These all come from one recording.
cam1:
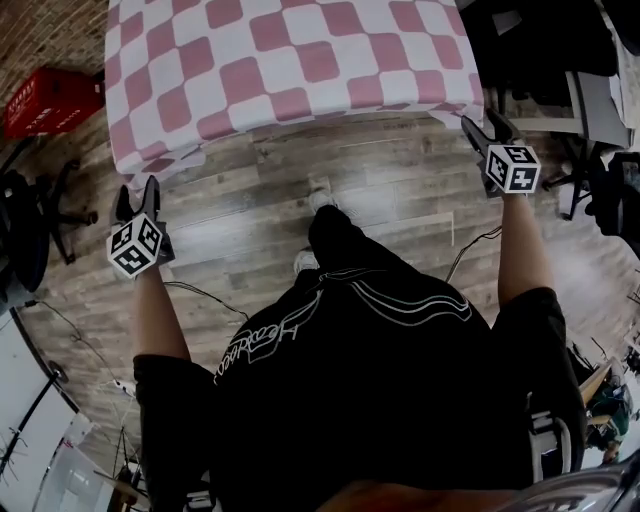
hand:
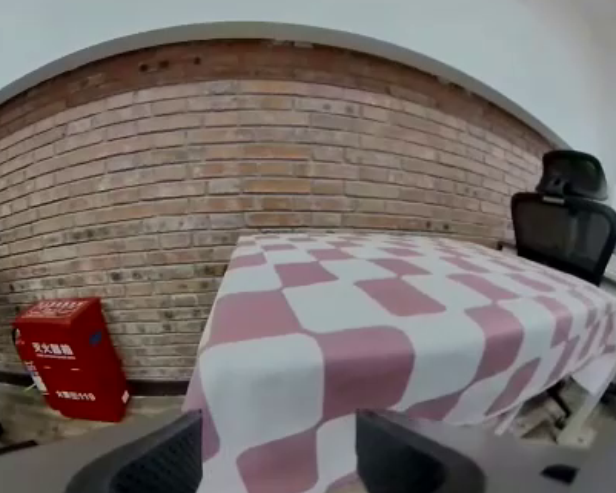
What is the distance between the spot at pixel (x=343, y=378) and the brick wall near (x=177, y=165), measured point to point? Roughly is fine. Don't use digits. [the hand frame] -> Eighty-five centimetres.
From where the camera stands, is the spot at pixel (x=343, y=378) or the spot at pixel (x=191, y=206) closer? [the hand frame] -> The spot at pixel (x=343, y=378).
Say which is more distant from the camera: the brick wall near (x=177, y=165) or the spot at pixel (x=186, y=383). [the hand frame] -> The spot at pixel (x=186, y=383).
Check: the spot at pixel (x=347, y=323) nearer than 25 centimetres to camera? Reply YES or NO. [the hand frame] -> YES.
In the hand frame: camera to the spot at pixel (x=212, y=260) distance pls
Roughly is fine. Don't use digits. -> Eighty-one centimetres.
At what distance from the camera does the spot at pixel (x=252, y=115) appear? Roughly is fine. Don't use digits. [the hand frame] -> Seventy-seven centimetres.
